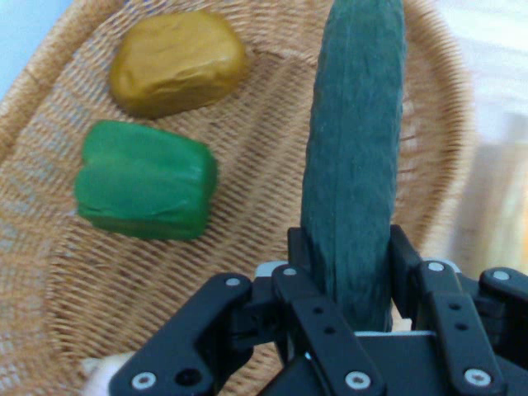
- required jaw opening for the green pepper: 8.0 cm
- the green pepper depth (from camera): 29.6 cm
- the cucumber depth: 17.0 cm
